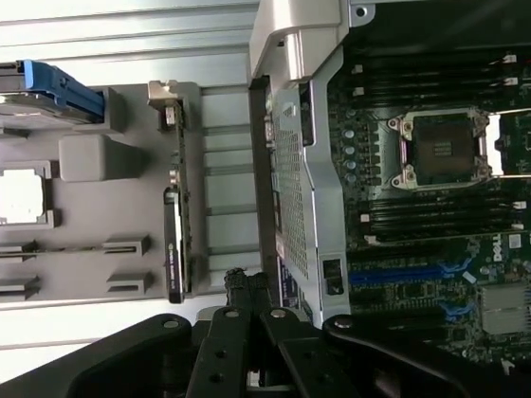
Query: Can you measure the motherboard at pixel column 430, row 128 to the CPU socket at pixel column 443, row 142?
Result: 1.8 cm
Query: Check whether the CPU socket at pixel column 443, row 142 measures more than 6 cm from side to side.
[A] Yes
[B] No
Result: [A] Yes
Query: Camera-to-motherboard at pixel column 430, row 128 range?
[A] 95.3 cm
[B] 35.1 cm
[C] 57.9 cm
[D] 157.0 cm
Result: [B] 35.1 cm
